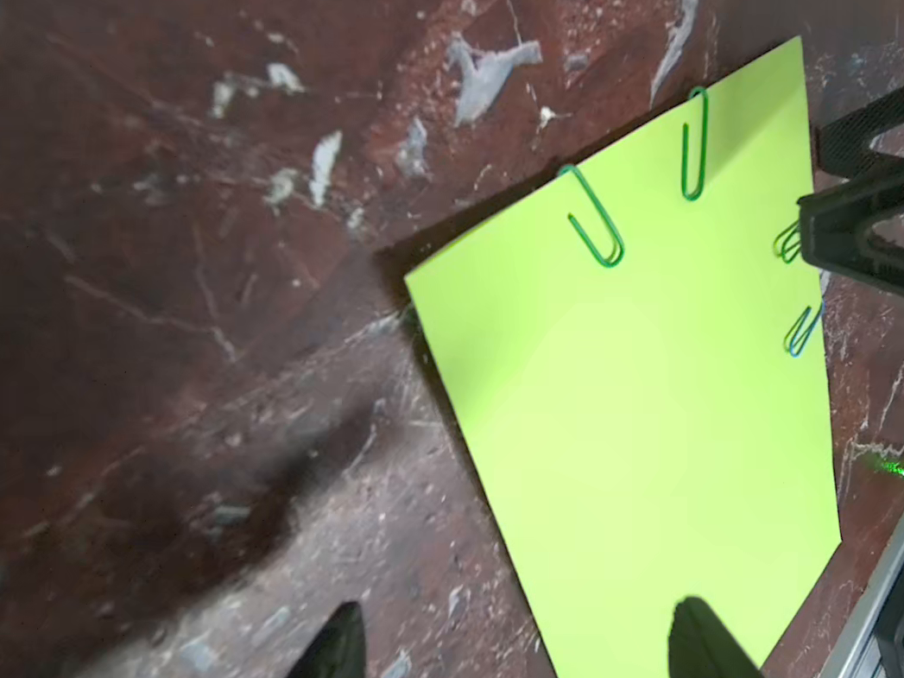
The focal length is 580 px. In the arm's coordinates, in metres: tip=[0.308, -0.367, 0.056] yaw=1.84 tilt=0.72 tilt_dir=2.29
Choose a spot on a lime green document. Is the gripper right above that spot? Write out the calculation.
Lime green document: pixel (639, 406)
Where the gripper would land: (413, 521)
Gap right in the picture ≈ 0.070 m
Gap up in the picture ≈ 0.009 m
Picture right, in the arm's axes = (cos(yaw), sin(yaw)) = (cos(1.84), sin(1.84)) = (-0.266, 0.964)
Picture up, in the arm's axes = (-sin(yaw), cos(yaw)) = (-0.964, -0.266)
Move = gap right · picture right + gap up · picture up = 0.070 · (-0.266, 0.964) + 0.009 · (-0.964, -0.266) = (-0.027, 0.065) m
New position = tip + move = (0.308, -0.367) + (-0.027, 0.065) = (0.281, -0.302) m
Length of the move = √((-0.027)² + 0.065²) = 0.070 m
Lined up (within 0.02 m)? 0.070 ≥ 0.02, so no
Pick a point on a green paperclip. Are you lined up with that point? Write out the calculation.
Green paperclip: pixel (570, 168)
Where the gripper would land: (413, 521)
Gap right in the picture ≈ 0.042 m
Gap up in the picture ≈ 0.069 m
Picture right, in the arm's axes = (cos(yaw), sin(yaw)) = (cos(1.84), sin(1.84)) = (-0.266, 0.964)
Picture up, in the arm's axes = (-sin(yaw), cos(yaw)) = (-0.964, -0.266)
Move = gap right · picture right + gap up · picture up = 0.042 · (-0.266, 0.964) + 0.069 · (-0.964, -0.266) = (-0.078, 0.022) m
New position = tip + move = (0.308, -0.367) + (-0.078, 0.022) = (0.230, -0.345) m
Length of the move = √((-0.078)² + 0.022²) = 0.081 m
Lined up (within 0.02 m)? 0.081 ≥ 0.02, so no
